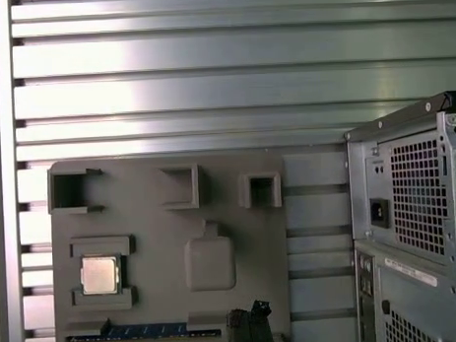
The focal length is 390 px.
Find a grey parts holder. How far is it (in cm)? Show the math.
Pixel: (161, 244)
Edge pixels: (54, 274), (286, 264)
Size in pixels = sqrt((286 - 54)^2 + (274 - 264)^2) = 232 px
True size ≈ 21.7 cm
Depth = focal length * true size / size in pixels = 390 * 21.7 / 232 = 36.5 cm
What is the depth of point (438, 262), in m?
0.24
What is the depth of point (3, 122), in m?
0.37
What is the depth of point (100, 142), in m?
0.38
